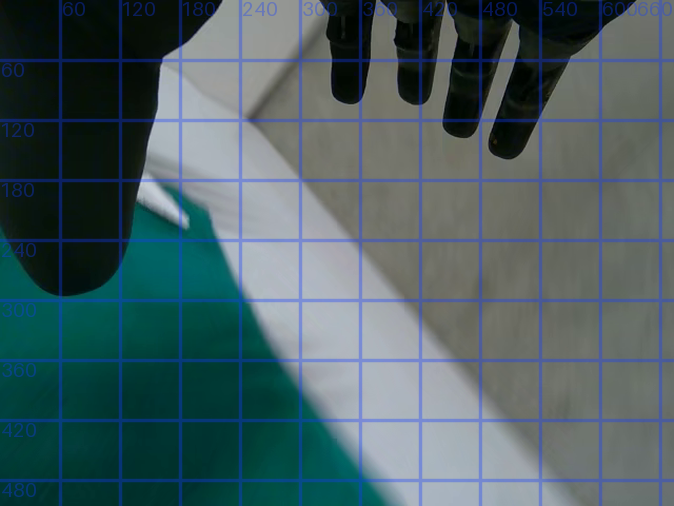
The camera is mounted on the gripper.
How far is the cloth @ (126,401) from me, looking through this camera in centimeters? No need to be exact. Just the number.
19
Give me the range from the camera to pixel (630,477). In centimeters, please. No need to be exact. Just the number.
48
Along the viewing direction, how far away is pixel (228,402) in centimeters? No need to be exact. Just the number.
24
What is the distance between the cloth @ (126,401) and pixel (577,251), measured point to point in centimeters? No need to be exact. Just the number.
56
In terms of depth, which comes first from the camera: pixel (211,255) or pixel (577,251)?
pixel (211,255)
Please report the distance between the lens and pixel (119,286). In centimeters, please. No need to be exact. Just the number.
24
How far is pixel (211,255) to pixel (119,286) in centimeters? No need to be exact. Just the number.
10
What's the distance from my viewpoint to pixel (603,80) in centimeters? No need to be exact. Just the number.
57
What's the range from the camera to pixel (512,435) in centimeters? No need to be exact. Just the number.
55
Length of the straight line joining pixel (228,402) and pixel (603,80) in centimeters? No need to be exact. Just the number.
64
